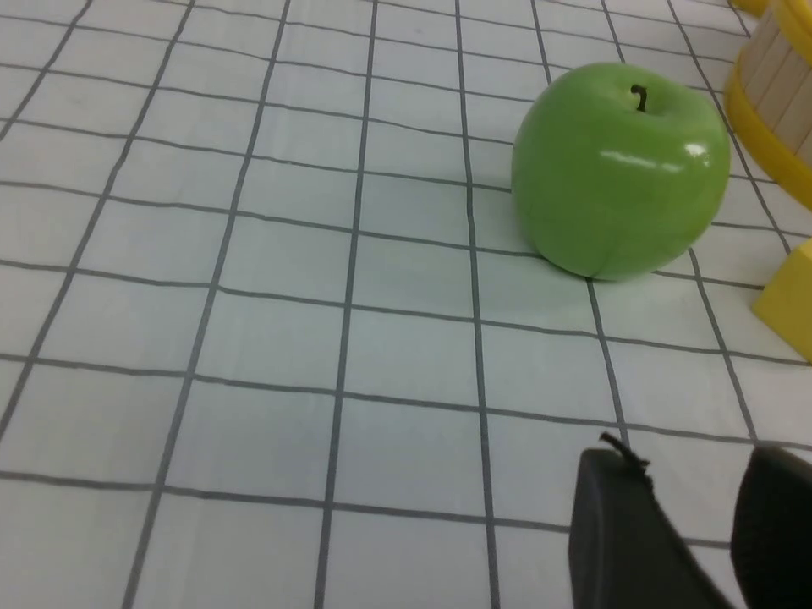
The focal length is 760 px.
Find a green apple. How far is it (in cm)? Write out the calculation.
Position in the image: (621, 142)
Opposite edges: (577, 273), (655, 74)
Size in pixels = sqrt((655 - 577)^2 + (273 - 74)^2) = 214 px
Real size: about 7.8 cm
Depth = focal length * real size / size in pixels = 760 * 7.8 / 214 = 27.7 cm
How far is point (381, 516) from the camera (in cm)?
22.6
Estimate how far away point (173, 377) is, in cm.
24.6
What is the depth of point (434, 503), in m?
0.232
